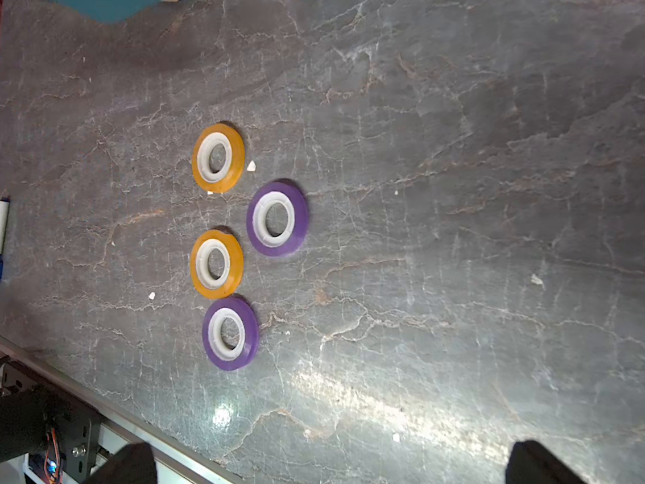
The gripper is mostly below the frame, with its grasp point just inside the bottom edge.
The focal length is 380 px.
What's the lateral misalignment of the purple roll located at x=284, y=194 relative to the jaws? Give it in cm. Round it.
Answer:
left by 3 centimetres
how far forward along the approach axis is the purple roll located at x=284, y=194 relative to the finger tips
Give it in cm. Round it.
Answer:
21 centimetres
